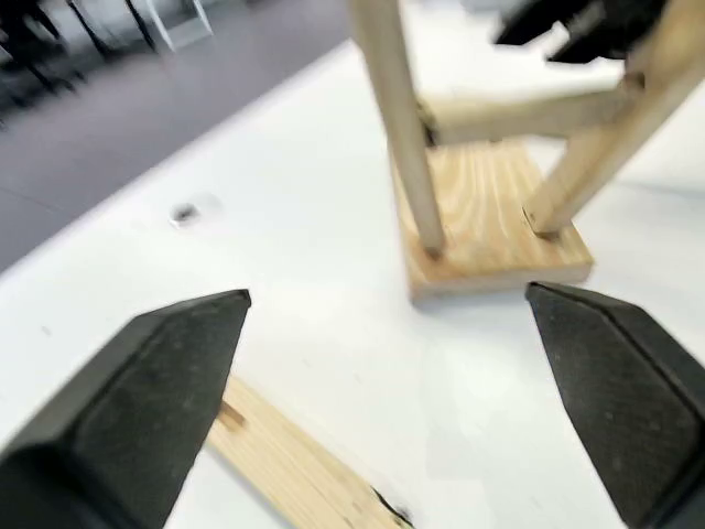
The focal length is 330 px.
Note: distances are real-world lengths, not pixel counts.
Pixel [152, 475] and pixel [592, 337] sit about 9.0 cm from each other.
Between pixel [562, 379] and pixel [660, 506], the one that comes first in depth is pixel [660, 506].
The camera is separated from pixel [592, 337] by 7.3 cm.
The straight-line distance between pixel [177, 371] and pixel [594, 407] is 8.8 cm.
